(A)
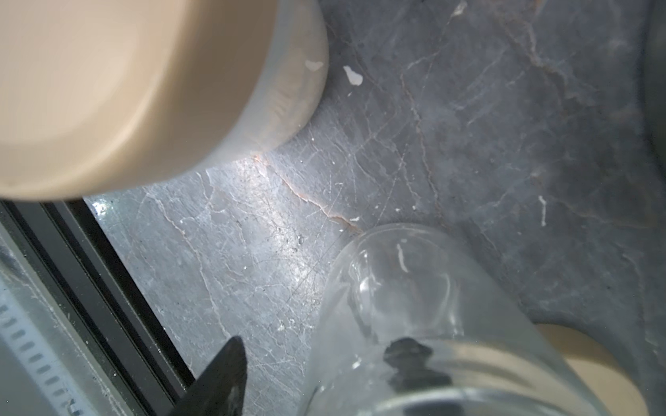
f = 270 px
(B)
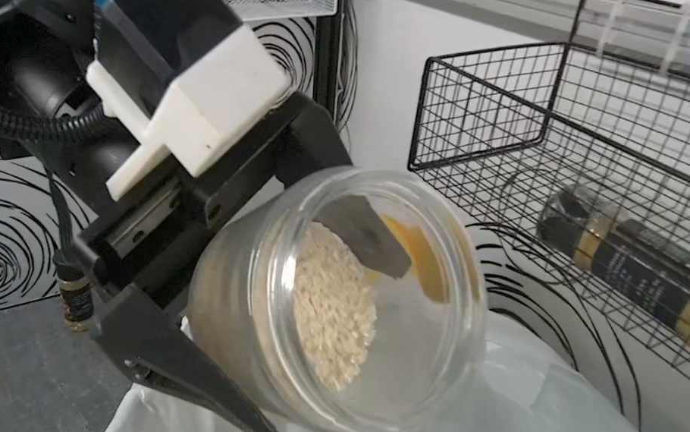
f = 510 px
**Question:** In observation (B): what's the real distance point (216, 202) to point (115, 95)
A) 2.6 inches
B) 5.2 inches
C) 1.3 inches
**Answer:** A) 2.6 inches

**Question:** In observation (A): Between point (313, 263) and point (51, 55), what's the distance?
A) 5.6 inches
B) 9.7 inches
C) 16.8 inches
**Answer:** A) 5.6 inches

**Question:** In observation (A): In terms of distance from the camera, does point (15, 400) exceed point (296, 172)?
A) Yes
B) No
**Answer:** A) Yes

